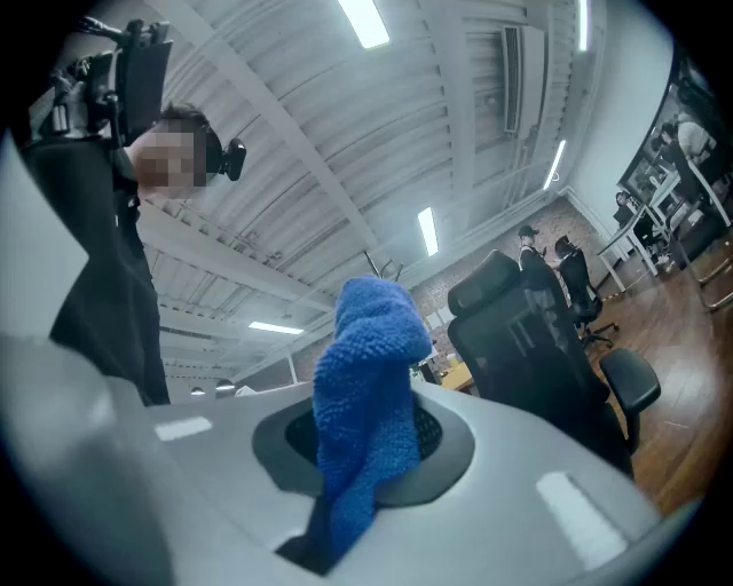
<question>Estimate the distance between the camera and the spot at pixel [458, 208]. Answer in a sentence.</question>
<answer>It's 262 centimetres away.</answer>
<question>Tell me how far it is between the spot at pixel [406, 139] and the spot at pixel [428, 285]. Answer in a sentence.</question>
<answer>My estimate is 271 centimetres.</answer>
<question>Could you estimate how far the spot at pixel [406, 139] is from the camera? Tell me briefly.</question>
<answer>153 centimetres, roughly.</answer>
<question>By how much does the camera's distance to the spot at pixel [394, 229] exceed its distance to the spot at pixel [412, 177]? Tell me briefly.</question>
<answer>72 centimetres farther.</answer>
